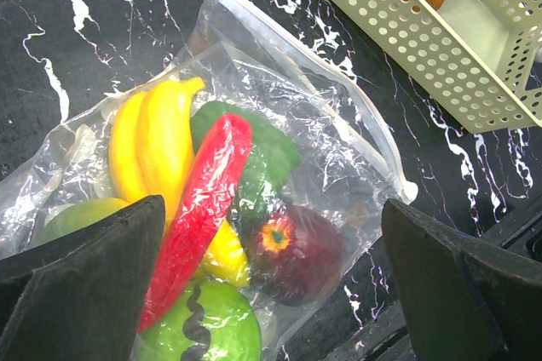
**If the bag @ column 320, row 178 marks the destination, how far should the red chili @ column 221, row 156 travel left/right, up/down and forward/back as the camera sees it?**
Right 6.8 cm / down 1.7 cm / forward 6.9 cm.

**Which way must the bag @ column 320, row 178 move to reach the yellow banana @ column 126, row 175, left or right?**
Left.

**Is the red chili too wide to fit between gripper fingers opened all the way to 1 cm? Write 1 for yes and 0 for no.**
1

